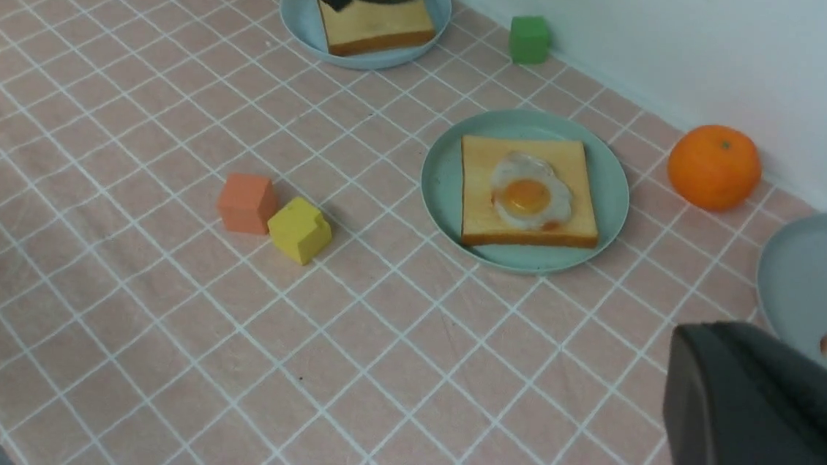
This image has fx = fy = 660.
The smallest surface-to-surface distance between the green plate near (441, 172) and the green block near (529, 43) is 3.6in.
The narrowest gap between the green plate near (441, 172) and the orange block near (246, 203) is 5.0in.
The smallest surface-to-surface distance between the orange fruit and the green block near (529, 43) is 7.3in.
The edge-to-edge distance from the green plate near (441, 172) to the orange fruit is 1.5in.
